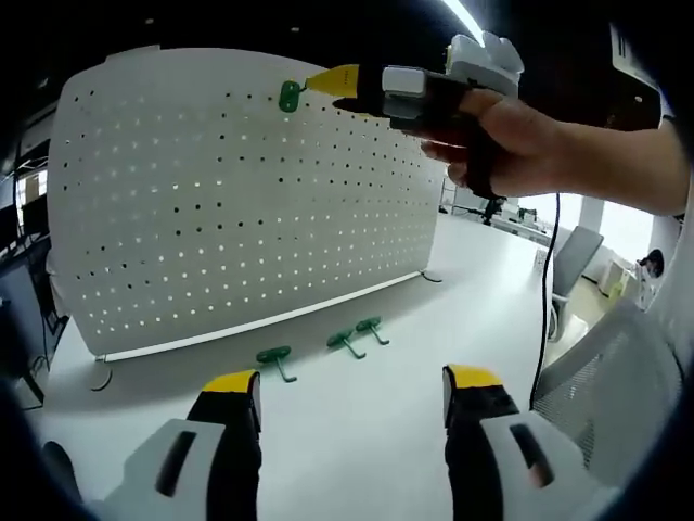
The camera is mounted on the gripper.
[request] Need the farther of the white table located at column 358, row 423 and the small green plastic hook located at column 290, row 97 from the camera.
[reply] small green plastic hook
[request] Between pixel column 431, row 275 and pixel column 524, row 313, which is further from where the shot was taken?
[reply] pixel column 431, row 275
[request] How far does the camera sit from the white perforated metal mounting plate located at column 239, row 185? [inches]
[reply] 9.1
